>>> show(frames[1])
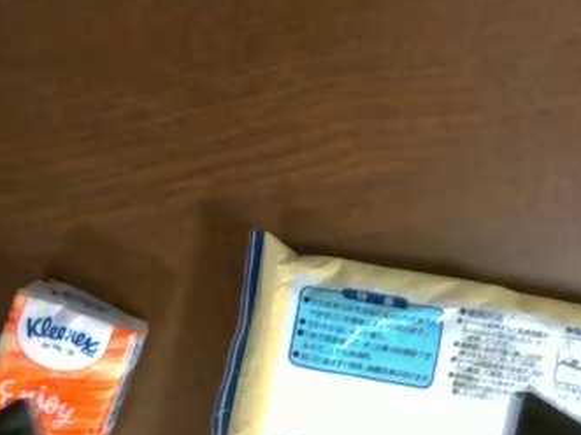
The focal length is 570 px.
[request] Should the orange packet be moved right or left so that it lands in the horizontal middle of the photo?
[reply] right
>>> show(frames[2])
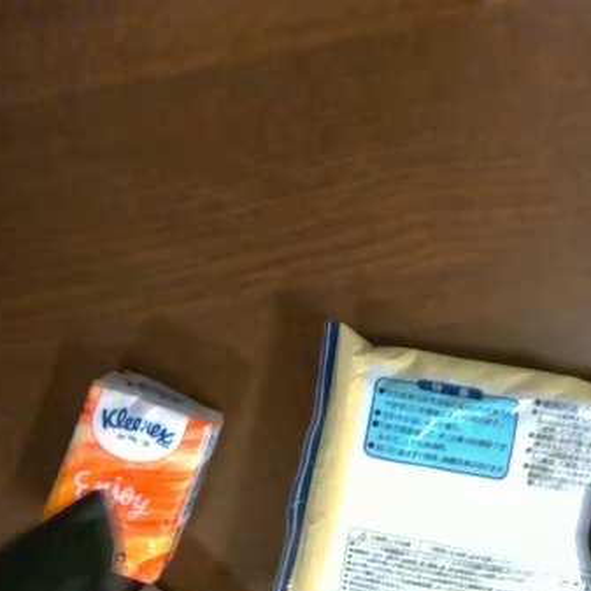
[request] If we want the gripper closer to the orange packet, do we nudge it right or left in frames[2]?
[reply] left
